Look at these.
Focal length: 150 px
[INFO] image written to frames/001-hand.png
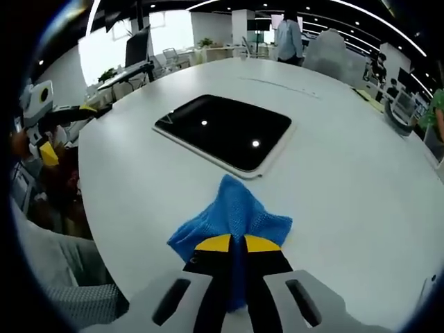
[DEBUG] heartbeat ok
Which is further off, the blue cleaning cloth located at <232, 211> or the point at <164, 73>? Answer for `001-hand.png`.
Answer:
The point at <164, 73>
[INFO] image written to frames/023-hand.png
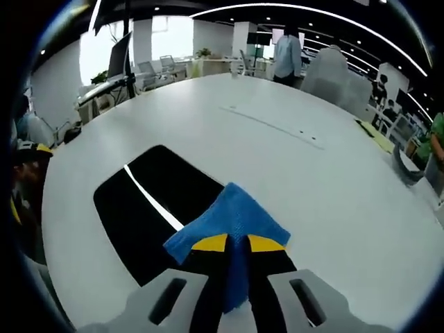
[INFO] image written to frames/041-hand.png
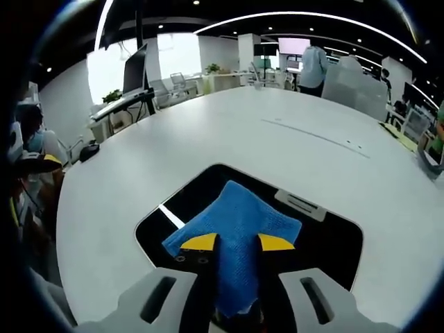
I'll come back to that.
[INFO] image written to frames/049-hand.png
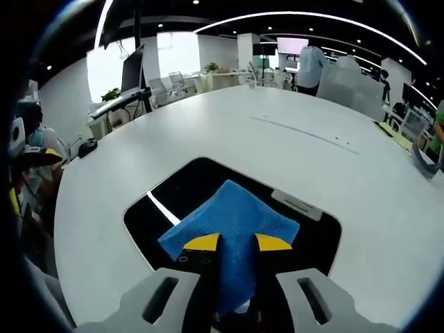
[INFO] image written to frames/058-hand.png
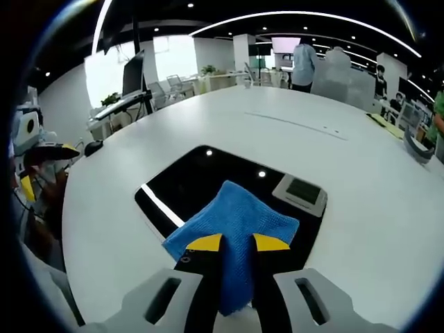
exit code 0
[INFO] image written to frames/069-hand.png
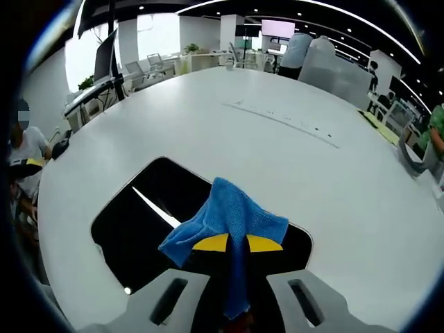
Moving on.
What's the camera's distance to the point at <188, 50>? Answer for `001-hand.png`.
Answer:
3.534 meters
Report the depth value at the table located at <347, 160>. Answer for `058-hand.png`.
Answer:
0.214 meters
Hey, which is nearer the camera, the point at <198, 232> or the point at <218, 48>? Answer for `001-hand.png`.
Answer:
The point at <198, 232>
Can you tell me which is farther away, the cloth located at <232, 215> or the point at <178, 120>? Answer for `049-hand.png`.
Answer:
The point at <178, 120>
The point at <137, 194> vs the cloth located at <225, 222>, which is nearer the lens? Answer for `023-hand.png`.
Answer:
The cloth located at <225, 222>
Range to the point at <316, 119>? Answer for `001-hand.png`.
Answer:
0.260 meters
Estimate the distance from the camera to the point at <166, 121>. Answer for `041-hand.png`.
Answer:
0.444 meters
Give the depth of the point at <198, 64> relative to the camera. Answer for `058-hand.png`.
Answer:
4.364 meters
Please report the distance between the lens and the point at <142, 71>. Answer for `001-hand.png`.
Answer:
0.546 meters
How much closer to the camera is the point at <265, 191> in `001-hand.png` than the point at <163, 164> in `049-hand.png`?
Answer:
0.079 meters
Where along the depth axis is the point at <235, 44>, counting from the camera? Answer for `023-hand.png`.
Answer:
4.470 meters
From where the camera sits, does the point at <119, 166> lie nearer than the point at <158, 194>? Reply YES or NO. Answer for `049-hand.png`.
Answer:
NO
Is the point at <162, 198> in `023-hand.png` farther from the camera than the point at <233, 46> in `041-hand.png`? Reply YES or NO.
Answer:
NO
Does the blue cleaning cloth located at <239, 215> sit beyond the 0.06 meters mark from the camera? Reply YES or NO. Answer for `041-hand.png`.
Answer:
YES
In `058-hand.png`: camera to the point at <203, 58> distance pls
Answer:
4.358 meters
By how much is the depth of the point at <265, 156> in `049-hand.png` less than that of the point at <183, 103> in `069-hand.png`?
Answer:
0.109 meters
